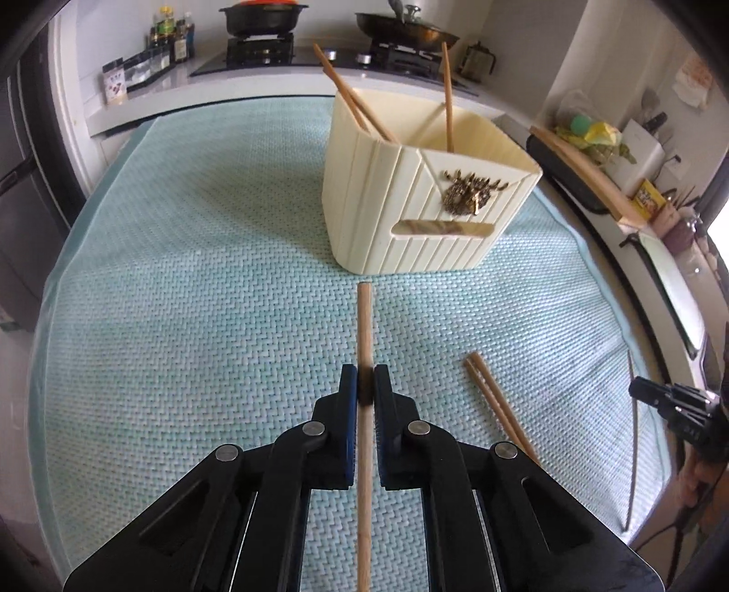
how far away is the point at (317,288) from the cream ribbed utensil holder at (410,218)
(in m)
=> Around 0.095 m, point to point.
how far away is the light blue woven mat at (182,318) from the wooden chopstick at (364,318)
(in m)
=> Around 0.160 m, point to point.
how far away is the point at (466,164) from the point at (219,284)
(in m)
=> Around 0.211 m, point to point.
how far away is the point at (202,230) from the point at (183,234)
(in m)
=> Around 0.020 m, point to point.
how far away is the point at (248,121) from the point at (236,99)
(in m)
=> Around 0.132 m, point to point.
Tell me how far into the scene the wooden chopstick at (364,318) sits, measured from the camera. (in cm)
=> 13.3 cm or so.
